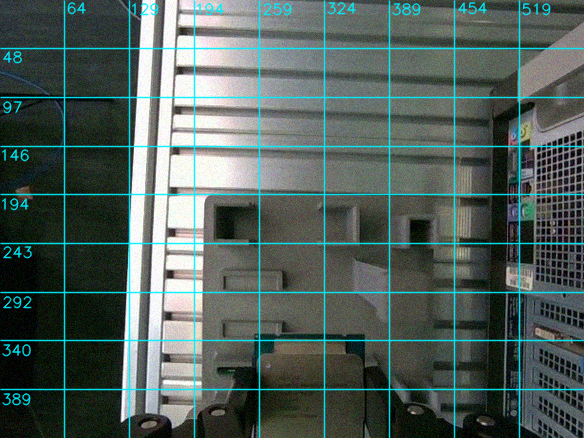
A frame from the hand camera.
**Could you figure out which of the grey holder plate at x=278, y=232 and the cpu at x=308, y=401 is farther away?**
grey holder plate

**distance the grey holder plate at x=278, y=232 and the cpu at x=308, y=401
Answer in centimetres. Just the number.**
22.3

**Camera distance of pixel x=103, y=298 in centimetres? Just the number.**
119.0

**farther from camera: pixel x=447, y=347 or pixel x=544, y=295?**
pixel x=447, y=347

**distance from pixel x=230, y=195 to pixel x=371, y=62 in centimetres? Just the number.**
19.0

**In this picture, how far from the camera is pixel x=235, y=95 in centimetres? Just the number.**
36.7

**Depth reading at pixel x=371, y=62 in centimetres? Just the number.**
36.7

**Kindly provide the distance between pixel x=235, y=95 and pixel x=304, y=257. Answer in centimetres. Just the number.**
17.1

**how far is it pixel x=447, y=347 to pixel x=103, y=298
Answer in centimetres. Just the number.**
112.7

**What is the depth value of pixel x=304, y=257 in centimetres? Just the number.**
35.4

